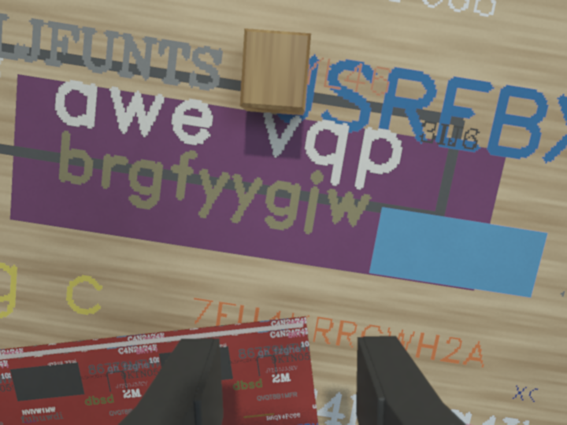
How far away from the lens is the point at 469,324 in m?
0.159

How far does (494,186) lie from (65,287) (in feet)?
0.517

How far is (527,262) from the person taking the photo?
0.508 ft

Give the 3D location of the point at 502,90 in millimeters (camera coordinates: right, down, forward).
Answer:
(73, -41, 145)

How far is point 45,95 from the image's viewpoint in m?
0.148

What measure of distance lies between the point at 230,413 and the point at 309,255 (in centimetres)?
6.3

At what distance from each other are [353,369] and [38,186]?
0.432 ft

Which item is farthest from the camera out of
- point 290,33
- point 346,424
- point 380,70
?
point 346,424

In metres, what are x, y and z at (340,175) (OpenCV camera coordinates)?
(0.020, -0.013, 0.151)

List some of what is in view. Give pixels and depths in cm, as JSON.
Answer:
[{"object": "block", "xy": [275, 71], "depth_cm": 12.4}]

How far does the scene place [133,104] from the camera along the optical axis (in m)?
0.148

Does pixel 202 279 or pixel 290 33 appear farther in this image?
pixel 202 279

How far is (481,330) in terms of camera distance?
0.159m

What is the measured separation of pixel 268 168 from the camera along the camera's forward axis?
0.494 ft

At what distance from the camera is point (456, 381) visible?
163 mm

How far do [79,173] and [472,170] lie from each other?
13.6 cm

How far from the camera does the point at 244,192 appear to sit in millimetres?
152
